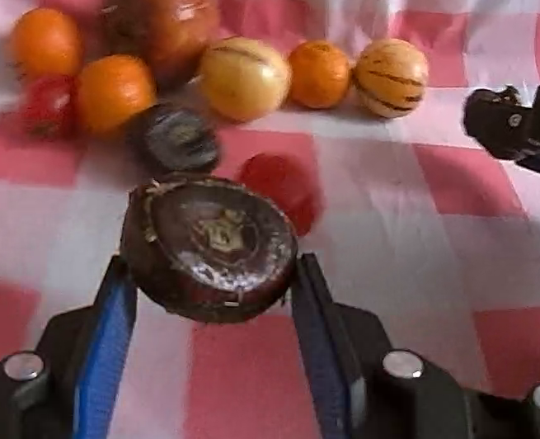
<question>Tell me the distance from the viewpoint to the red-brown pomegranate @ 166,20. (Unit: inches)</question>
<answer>9.4 inches.</answer>
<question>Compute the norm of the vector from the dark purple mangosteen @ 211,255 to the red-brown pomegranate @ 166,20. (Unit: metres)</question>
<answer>0.171 metres.</answer>
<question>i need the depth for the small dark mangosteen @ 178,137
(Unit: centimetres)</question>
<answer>21.6 centimetres.</answer>
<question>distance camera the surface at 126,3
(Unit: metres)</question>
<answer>0.236 metres.</answer>
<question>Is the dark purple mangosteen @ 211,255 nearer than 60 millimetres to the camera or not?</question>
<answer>No.</answer>
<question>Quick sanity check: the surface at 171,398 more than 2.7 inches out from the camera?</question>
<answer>Yes.</answer>
